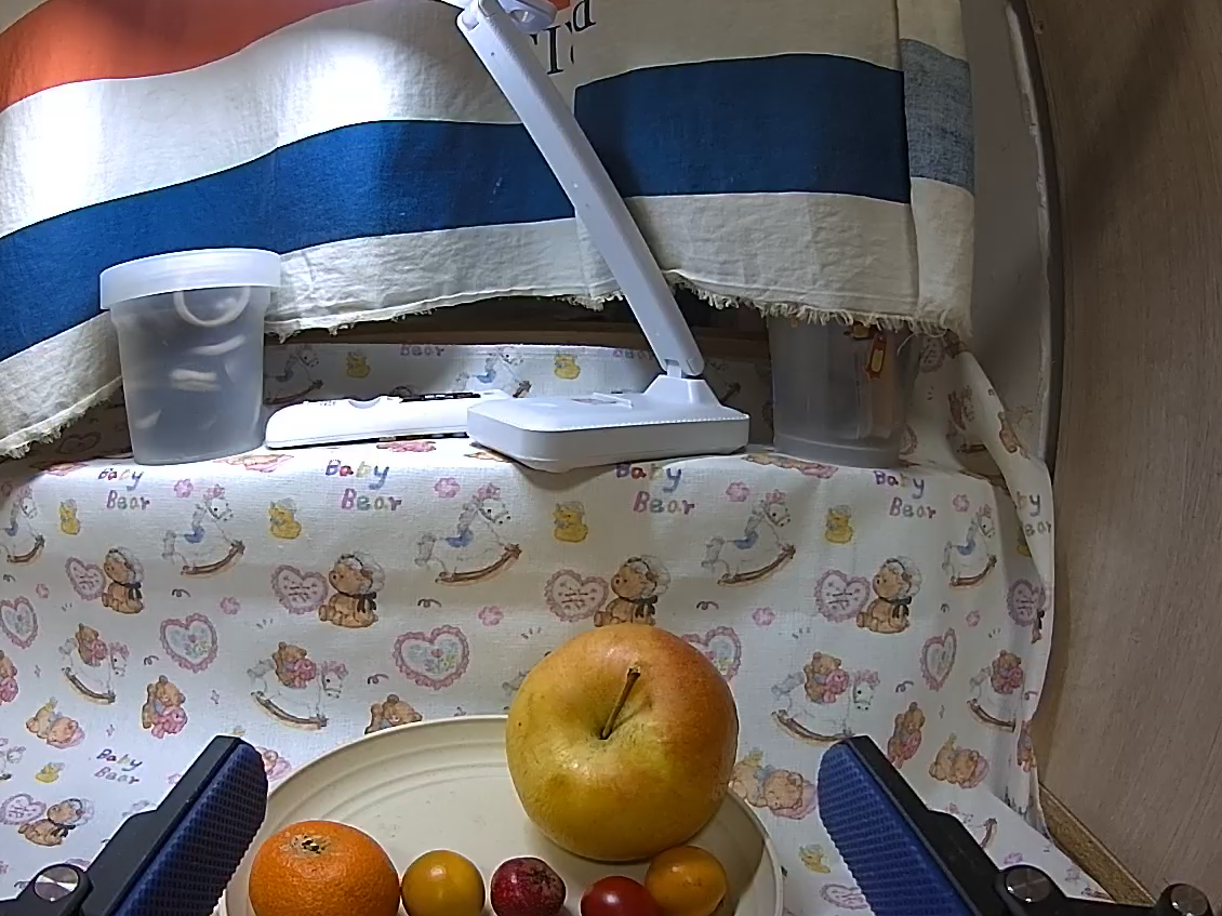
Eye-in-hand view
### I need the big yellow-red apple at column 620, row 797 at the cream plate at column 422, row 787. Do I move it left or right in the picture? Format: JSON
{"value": "left"}

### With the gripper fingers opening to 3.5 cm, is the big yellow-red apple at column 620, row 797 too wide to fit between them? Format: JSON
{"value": true}

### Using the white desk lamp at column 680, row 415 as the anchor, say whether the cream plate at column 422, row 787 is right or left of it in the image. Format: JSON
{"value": "left"}

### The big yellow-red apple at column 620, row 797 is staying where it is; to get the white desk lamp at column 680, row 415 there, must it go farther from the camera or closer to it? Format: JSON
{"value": "closer"}

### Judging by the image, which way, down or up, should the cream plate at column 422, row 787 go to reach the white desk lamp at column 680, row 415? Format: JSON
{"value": "up"}

